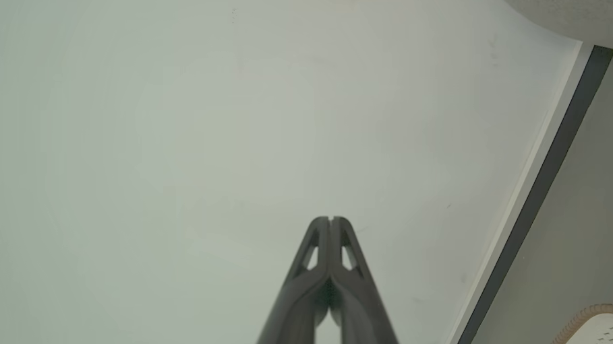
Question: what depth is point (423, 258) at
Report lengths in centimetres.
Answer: about 70.7cm

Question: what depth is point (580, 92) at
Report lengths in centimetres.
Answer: about 53.5cm

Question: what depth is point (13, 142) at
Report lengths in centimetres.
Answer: about 59.2cm

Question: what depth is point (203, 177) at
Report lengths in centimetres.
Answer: about 62.3cm

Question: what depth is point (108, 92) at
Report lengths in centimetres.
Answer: about 55.7cm

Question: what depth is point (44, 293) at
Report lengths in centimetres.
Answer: about 74.6cm

